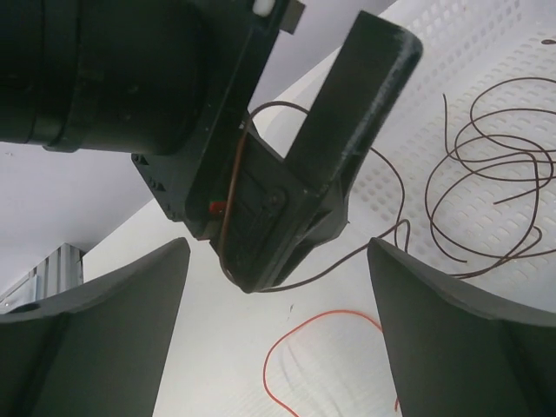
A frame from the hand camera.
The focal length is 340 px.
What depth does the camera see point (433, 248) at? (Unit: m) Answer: 0.293
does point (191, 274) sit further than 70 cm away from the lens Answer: no
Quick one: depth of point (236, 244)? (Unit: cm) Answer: 12.9
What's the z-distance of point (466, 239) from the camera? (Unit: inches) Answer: 11.1
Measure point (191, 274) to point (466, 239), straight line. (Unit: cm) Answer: 30.3
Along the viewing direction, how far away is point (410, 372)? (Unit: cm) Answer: 10.4
